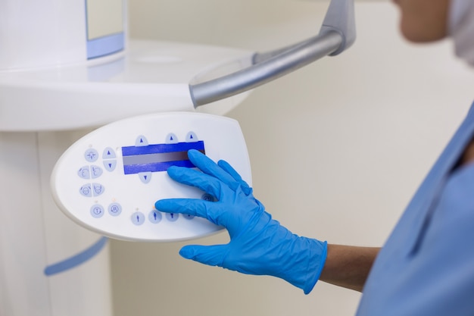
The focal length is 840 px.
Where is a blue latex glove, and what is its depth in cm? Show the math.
Location: (243, 227)
Opposite edges: (169, 170), (316, 282)
Size in the image = √((316 - 169)² + (282 - 170)²) = 185 px
Actual size ≈ 21.2 cm
Depth = focal length · actual size / size in the image = 840 · 21.2 / 185 = 96.3 cm
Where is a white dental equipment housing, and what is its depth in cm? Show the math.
Location: (139, 174)
Opposite edges: (56, 203), (244, 139)
Size in the image = √((244 - 56)² + (203 - 139)²) = 199 px
Actual size ≈ 21.4 cm
Depth = focal length · actual size / size in the image = 840 · 21.4 / 199 = 90.3 cm
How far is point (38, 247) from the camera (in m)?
1.032
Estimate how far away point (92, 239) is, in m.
1.097
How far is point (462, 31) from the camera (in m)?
0.731
